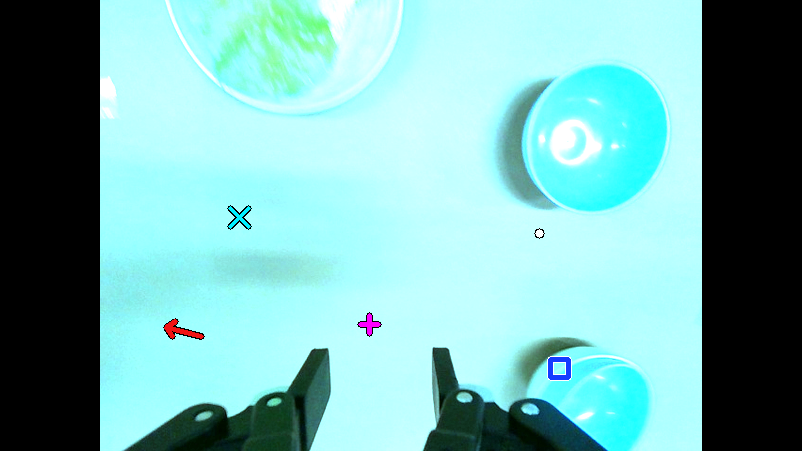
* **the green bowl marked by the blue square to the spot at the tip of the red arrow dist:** 423 mm.
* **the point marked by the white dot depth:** 399 mm.
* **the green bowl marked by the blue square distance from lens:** 384 mm.
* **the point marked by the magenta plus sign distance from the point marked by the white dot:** 212 mm.
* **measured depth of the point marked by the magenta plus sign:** 407 mm.
